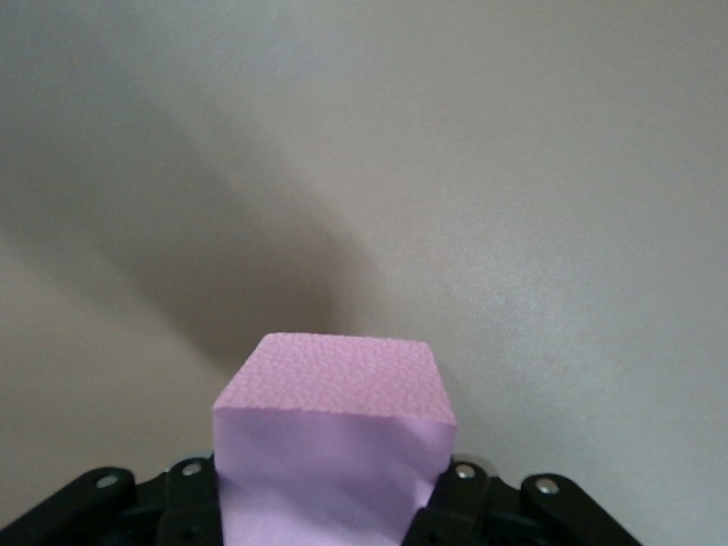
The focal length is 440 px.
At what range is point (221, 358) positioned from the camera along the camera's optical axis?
0.733 feet

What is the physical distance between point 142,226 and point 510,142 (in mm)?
176

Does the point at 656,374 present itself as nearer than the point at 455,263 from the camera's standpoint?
No

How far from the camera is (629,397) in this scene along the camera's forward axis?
0.24m

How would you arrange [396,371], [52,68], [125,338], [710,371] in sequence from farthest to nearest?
[710,371]
[125,338]
[52,68]
[396,371]

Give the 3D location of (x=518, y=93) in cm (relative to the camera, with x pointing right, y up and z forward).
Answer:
(6.8, 8.3, 19.9)

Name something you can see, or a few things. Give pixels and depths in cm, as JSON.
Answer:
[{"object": "matte pink foam cube", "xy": [333, 437], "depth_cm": 10.7}]

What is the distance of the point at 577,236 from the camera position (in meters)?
0.22

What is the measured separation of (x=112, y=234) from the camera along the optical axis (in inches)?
8.09

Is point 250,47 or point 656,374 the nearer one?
point 250,47

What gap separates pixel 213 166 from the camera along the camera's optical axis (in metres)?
0.20

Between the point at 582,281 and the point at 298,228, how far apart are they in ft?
0.47

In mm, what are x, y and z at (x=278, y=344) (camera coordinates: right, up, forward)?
(-30, -22, 148)

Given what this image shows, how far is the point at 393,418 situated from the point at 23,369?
21.2 cm

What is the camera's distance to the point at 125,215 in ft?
0.67

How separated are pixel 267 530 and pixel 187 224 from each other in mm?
143

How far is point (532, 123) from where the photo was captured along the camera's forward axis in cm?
20.2

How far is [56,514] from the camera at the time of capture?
9.4 centimetres
